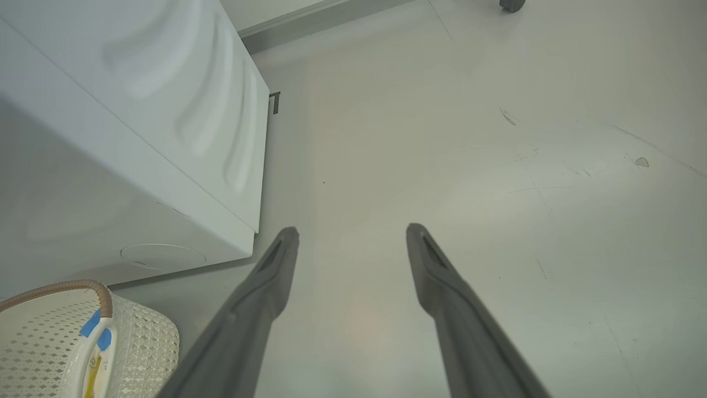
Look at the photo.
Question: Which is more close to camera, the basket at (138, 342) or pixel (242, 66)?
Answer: The basket at (138, 342).

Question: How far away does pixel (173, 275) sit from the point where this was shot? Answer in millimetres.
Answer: Pixel (173, 275) sits about 471 mm away.

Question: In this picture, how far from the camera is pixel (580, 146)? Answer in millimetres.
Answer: Depth: 418 mm.

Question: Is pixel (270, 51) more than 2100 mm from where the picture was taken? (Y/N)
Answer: N

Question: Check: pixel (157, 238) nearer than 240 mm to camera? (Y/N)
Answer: N

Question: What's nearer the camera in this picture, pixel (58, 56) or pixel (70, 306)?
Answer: Going with pixel (58, 56).

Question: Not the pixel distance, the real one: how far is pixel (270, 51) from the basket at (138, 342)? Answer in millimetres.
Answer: Around 798 mm.

